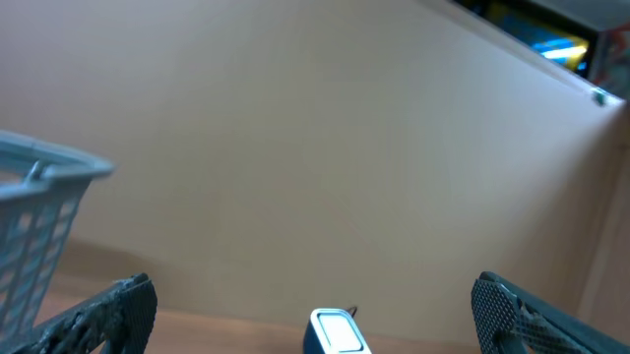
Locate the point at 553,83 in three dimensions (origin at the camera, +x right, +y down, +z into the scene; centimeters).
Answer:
(57.8, -23.1, 76.9)

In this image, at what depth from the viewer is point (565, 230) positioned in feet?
2.78

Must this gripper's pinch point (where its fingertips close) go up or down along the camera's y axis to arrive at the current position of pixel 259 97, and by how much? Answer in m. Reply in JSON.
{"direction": "up", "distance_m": 0.183}

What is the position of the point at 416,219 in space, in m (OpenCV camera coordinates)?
(0.227, 0.094, 0.720)

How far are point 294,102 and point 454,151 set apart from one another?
1.247 feet

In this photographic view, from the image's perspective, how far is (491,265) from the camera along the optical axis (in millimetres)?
797

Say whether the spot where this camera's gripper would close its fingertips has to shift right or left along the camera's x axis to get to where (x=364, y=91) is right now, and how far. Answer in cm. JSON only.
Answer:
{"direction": "right", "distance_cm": 9.9}

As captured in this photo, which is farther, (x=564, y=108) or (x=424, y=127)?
(x=564, y=108)

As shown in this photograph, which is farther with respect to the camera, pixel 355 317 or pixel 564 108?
pixel 564 108

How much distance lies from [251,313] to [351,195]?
0.32 meters

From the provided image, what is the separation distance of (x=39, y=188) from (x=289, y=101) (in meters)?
0.43

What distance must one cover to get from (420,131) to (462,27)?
24.1 cm

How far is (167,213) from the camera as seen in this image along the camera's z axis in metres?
0.58

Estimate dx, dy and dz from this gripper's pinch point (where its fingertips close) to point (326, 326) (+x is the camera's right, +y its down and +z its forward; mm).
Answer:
(18, 223, 453)

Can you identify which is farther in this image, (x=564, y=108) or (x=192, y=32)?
(x=564, y=108)

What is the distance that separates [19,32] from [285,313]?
666 mm

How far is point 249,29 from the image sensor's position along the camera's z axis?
1.875 feet

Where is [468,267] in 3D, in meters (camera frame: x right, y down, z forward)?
(0.372, 0.221, 0.778)

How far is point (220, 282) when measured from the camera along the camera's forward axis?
62.3 centimetres

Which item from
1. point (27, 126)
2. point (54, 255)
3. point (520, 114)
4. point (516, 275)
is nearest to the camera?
point (54, 255)

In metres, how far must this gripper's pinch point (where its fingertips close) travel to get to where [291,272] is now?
0.59

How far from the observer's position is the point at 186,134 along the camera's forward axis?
0.57 metres

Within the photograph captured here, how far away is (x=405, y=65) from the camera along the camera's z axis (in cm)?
66.1

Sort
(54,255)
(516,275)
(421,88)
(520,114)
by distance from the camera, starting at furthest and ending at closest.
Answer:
(516,275) → (520,114) → (421,88) → (54,255)

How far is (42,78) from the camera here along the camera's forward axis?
19.76 inches

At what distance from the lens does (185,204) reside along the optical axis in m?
0.59

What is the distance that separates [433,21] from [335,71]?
244 mm
